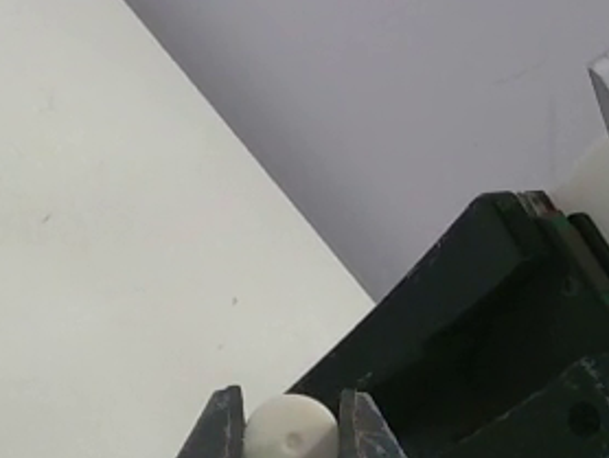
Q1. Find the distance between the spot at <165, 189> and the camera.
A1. 79.3 centimetres

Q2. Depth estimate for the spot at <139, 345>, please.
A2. 66.1 centimetres

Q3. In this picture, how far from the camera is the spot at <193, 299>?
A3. 72.8 centimetres

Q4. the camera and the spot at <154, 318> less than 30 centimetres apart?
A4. No

